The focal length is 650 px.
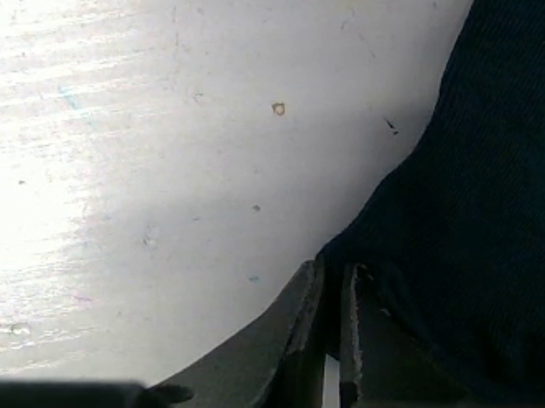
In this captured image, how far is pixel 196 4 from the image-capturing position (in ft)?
0.429

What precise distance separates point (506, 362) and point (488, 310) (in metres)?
0.015

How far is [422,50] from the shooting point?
13.8 cm

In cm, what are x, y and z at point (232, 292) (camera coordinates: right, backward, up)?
(-0.9, -15.2, -2.0)

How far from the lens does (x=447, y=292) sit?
0.148 m

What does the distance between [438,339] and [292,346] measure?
6.8 centimetres

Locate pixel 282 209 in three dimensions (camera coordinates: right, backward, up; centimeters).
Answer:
(0.3, -14.7, -0.1)

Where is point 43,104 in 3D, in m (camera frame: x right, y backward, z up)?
(-0.045, -0.134, 0.020)

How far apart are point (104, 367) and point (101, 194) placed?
0.042 m

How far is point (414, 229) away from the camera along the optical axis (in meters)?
0.143

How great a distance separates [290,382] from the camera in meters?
0.082

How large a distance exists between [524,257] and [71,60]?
0.354 feet

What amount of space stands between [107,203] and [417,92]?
0.233 ft

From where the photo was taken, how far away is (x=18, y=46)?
5.14 inches

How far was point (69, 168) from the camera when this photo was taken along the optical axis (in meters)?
0.139

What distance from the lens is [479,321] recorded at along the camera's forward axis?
5.93 inches

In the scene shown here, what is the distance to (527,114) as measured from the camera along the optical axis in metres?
0.137
